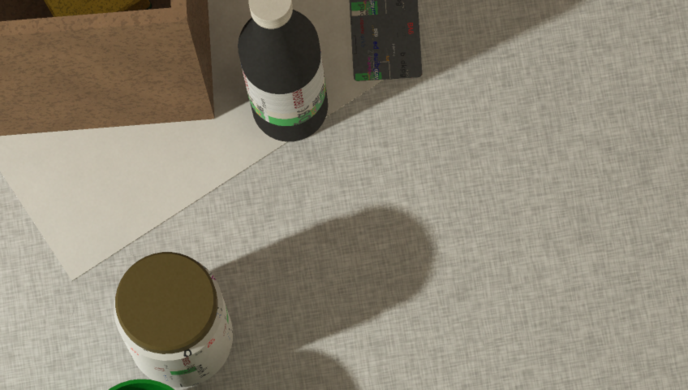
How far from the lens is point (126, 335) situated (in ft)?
6.310

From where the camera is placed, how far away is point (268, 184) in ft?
6.743

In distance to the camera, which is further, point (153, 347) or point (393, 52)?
point (393, 52)

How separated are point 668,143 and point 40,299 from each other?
501mm

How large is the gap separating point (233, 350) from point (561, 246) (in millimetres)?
264

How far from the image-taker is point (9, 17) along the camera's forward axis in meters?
2.099

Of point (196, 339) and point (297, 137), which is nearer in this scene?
point (196, 339)

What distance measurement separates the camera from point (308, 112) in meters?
2.012

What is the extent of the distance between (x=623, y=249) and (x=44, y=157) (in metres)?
0.456

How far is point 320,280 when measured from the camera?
203.2 centimetres

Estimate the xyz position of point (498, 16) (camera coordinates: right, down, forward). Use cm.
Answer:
(12.2, -14.1, 208.7)

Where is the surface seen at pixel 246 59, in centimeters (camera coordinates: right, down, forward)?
(-7.1, -9.9, 192.8)

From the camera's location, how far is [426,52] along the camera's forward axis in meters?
2.081

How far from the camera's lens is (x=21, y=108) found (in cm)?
201.5

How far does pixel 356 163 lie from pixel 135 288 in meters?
0.233

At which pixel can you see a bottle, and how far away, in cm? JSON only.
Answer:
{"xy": [283, 71], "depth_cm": 191.9}

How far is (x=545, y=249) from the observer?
6.665 ft
